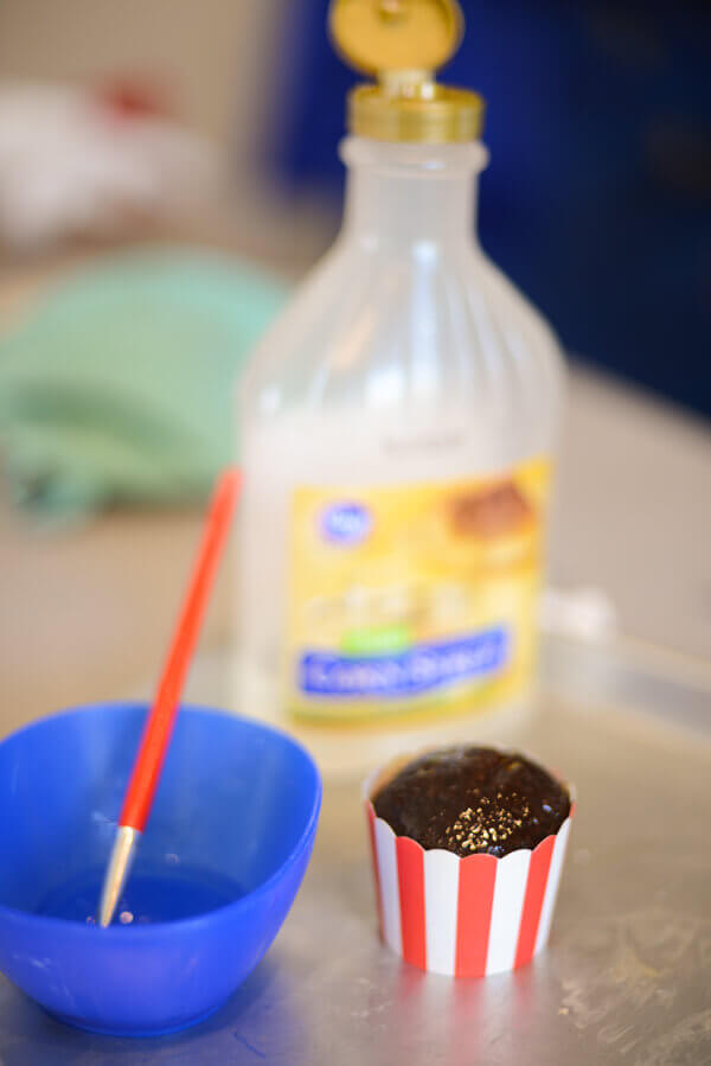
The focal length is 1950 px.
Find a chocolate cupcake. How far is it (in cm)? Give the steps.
Pixel: (467, 857)
Edge pixels: (462, 976), (469, 746)
Size in pixels = √((469 - 462)² + (976 - 746)²) = 230 px
Actual size ≈ 6.1 cm
Distance = focal length × actual size / size in pixels = 1950 × 6.1 / 230 = 51.7 cm
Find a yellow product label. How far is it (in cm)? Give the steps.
Pixel: (412, 594)
Edge pixels: (284, 677), (545, 502)
Size in pixels = √((545 - 284)² + (677 - 502)²) = 314 px
Actual size ≈ 9.9 cm
Distance = focal length × actual size / size in pixels = 1950 × 9.9 / 314 = 61.5 cm
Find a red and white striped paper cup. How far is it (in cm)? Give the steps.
Pixel: (463, 899)
Edge pixels: (376, 882), (551, 918)
Size in pixels = √((551 - 376)² + (918 - 882)²) = 179 px
Actual size ≈ 4.7 cm
Distance = focal length × actual size / size in pixels = 1950 × 4.7 / 179 = 51.2 cm
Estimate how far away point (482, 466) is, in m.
0.612
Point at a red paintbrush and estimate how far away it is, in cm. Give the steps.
Pixel: (166, 695)
Edge pixels: (102, 923), (234, 471)
Size in pixels = √((234 - 102)² + (923 - 471)²) = 471 px
Actual size ≈ 12.7 cm
Distance = focal length × actual size / size in pixels = 1950 × 12.7 / 471 = 52.6 cm
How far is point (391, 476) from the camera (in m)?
0.602
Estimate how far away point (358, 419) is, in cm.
60.0
